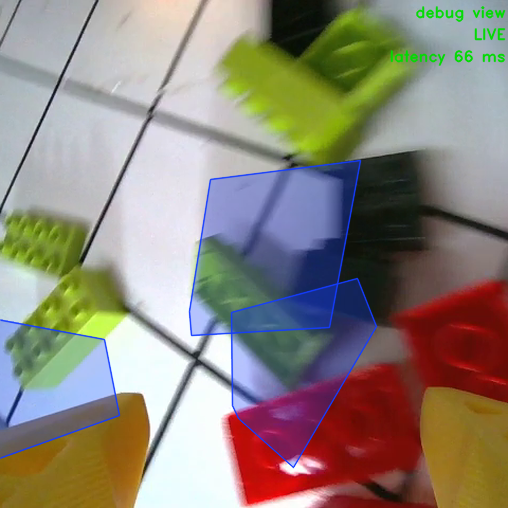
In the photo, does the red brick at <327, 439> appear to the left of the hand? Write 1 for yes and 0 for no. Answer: 0
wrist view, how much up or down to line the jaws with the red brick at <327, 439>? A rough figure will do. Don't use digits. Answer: down by four centimetres
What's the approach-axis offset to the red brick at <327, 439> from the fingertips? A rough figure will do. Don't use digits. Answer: three centimetres
